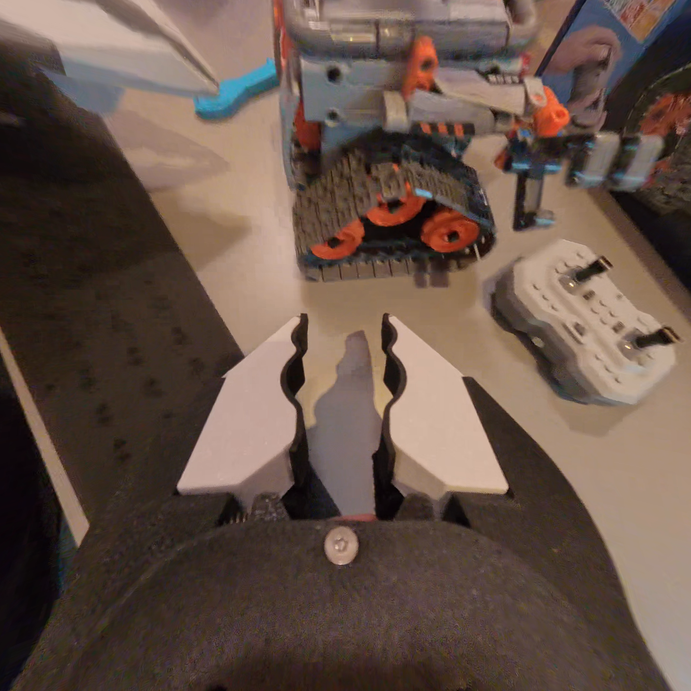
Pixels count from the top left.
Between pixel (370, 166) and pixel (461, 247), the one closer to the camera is pixel (370, 166).
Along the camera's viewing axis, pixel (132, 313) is 0.17 metres out.
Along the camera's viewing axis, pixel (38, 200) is 0.18 metres out.
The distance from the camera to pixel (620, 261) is 0.22 metres.
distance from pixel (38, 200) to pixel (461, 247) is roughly 0.26 metres
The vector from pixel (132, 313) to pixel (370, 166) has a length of 0.15 metres.
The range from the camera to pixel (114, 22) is 0.12 metres.
